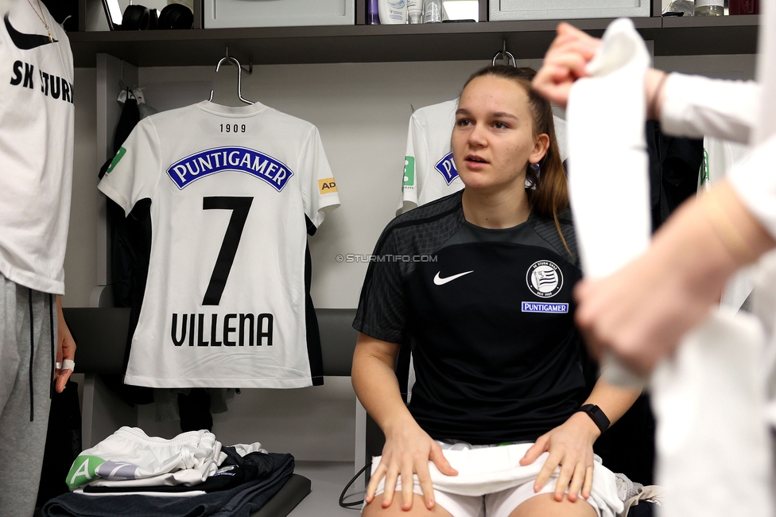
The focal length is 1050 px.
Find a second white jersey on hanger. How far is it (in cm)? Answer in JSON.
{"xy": [225, 245], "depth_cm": 258.2}
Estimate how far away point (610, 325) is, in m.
1.217
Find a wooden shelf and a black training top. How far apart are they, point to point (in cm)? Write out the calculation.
Wooden shelf: at (403, 44), depth ≈ 261.6 cm
Black training top: at (479, 320), depth ≈ 189.0 cm
Gap in the image plane ≈ 66.1 cm
Depth gap = 261.6 - 189.0 = 72.6 cm
Straight-line distance = √(gap in the image plane² + depth gap²) = √(66.1² + 72.6²) = 98.2 cm
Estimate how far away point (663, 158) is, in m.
2.504
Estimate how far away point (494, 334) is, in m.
1.887
